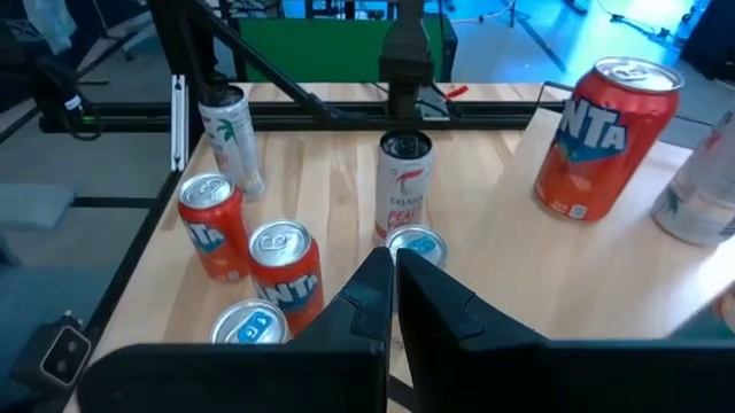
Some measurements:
1. gripper aperture needed for the red can near (621, 104)?
A. 0.133 m
B. 0.064 m
B
2. Tell me the distance between the camera and the orange can near (284, 248).
A. 0.097 m
B. 0.177 m
C. 0.590 m
D. 0.323 m
D
3. Check which of the white can near (404, 149) and the red can near (621, 104) is farther from the camera.
A. the white can
B. the red can
A
